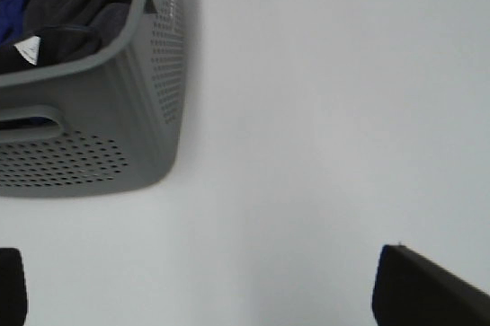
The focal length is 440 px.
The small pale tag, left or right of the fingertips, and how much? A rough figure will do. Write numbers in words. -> Sixteen centimetres left
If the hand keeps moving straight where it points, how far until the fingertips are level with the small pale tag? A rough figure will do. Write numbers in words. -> Thirty-four centimetres
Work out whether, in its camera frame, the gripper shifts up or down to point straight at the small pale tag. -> Up
